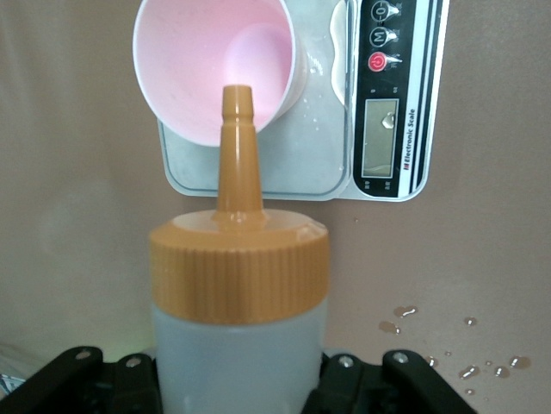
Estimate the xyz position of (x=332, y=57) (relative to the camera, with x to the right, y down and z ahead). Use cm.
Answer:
(3.5, -9.5, 20.9)

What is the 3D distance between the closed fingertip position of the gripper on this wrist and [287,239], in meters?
0.069

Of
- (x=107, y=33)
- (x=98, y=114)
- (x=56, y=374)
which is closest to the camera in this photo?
(x=56, y=374)

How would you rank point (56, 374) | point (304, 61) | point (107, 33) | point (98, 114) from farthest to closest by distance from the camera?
point (98, 114) > point (107, 33) > point (304, 61) > point (56, 374)

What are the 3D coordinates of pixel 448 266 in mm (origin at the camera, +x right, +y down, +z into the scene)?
(140, 48, 271)

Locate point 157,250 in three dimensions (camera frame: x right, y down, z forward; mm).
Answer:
(-37, 13, 101)

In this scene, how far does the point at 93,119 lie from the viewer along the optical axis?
31.5cm

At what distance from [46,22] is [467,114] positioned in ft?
1.171

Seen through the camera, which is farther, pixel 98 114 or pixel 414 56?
pixel 98 114

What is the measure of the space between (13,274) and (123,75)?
322 mm

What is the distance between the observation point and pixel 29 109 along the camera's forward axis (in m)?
0.330

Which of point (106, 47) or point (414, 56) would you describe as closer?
point (414, 56)

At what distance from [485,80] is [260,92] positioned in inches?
5.97

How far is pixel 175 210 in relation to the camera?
32.6 centimetres

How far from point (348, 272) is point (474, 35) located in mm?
200

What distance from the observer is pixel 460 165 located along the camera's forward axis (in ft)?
0.799

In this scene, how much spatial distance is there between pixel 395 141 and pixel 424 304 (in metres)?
0.150

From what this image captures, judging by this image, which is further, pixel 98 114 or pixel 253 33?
pixel 98 114

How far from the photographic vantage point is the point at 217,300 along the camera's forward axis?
0.304 feet

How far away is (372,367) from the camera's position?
4.26 inches

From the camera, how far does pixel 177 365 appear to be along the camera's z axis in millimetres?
94

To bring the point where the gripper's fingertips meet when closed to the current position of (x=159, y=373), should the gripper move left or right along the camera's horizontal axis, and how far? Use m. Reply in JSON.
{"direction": "left", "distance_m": 0.025}

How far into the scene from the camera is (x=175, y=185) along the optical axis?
27.1cm

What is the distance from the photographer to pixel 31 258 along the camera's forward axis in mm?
408

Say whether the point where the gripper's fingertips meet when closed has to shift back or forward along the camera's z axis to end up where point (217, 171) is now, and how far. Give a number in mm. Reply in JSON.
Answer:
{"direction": "forward", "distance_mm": 94}

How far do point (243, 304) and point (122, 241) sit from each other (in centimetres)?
30.4

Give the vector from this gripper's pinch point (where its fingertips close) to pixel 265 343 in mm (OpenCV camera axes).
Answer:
(7, -19, -64)
